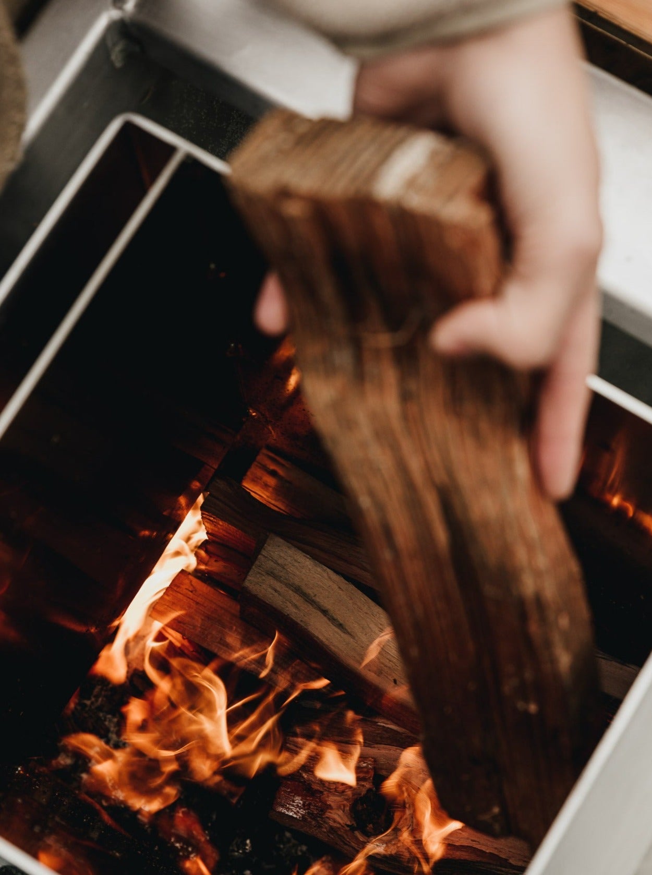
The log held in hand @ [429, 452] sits 13.4 inches from the camera.
